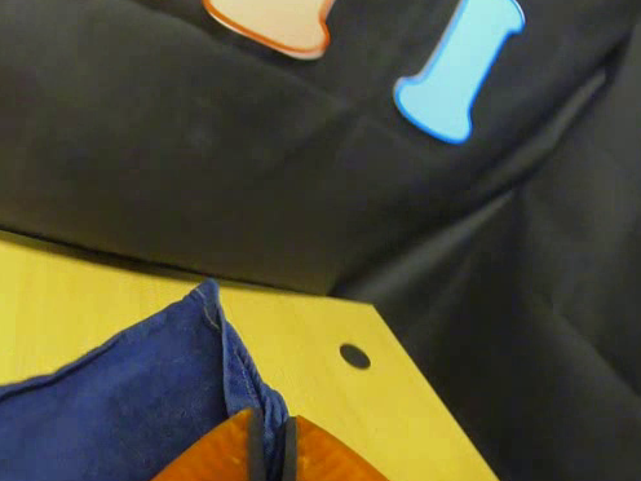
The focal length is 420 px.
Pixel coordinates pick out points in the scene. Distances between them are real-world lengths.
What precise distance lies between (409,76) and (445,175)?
195 mm

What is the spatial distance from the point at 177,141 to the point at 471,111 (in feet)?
1.361

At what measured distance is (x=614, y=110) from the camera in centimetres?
64.7

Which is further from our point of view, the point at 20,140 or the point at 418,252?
the point at 418,252

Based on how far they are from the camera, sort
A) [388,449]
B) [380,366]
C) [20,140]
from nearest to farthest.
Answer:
[20,140]
[388,449]
[380,366]

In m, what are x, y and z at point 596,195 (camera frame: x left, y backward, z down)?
(-0.539, -0.671, -0.101)

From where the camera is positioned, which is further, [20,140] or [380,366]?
[380,366]

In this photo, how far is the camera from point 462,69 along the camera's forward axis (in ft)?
1.641

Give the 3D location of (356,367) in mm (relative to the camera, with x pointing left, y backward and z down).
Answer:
(-51, -537, 196)

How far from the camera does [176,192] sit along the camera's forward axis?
1.374ft

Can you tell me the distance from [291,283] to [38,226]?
360 millimetres

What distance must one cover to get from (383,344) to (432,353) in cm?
27.3

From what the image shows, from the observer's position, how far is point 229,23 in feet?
1.123

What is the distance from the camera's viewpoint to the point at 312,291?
2.088ft

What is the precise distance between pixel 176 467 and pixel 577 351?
80.3 cm

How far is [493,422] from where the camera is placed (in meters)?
0.739

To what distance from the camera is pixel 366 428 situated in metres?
0.435

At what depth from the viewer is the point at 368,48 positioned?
1.418 feet

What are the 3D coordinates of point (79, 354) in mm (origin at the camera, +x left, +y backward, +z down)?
(219, -319, 119)

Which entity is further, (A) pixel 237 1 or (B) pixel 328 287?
(B) pixel 328 287

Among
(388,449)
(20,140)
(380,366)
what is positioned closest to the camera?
(20,140)

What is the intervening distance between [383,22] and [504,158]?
0.361m

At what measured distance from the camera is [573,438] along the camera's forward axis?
62.1 centimetres
